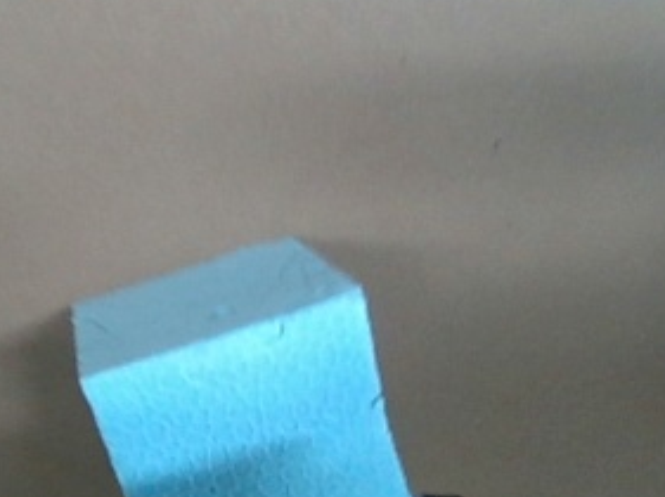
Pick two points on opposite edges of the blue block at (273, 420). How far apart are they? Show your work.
Real span ≈ 5.4 cm
Edges: (116, 473), (378, 386)
Span in pixels = √((378 − 116)² + (473 − 386)²) = 276 px
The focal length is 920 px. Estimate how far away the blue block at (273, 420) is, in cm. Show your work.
Distance from the camera = focal length × real span ÷ span in pixels = 920 × 5.4 ÷ 276 = 18.0 cm
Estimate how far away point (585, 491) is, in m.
0.257
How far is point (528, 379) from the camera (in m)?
0.249
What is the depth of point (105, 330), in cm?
19.9
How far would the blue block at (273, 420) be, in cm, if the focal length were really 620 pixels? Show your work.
Distance from the camera = focal length × real span ÷ span in pixels = 620 × 5.4 ÷ 276 = 12.1 cm
